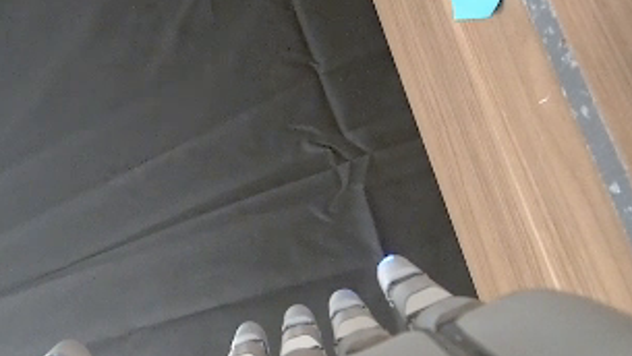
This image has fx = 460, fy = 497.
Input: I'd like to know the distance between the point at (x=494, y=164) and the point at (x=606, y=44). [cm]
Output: 15.0 cm or so.
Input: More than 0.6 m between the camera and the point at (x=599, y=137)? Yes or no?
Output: no
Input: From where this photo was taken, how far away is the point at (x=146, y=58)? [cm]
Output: 61.7 cm from the camera.
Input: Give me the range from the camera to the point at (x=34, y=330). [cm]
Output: 50.2 cm from the camera.
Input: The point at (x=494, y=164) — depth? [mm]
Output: I'd estimate 396 mm.
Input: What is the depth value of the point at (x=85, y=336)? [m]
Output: It's about 0.497 m away.
